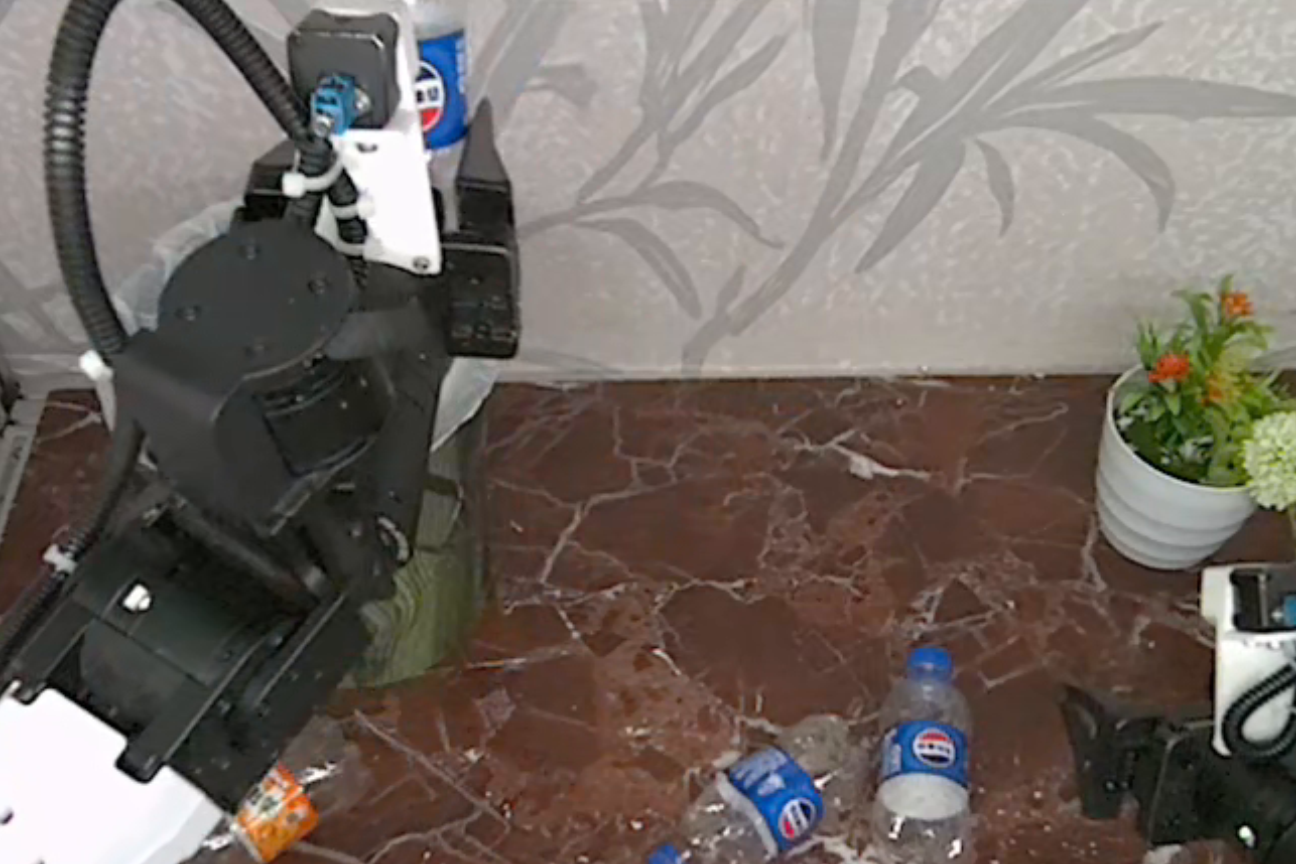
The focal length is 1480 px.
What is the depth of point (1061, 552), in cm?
112.7
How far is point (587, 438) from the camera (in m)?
1.21
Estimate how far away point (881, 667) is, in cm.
105.7
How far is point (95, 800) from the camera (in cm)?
43.2
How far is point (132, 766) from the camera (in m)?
0.43
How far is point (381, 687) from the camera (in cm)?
104.2
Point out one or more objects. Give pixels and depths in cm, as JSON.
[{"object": "crushed Pepsi bottle blue cap", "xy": [770, 800], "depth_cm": 94.0}, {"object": "white flower pot", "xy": [1161, 516], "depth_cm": 105.3}, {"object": "artificial green flower plant", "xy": [1208, 391], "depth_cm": 100.9}]
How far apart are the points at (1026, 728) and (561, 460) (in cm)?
41.4
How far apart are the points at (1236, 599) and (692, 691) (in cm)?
42.0
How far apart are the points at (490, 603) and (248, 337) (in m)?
0.69
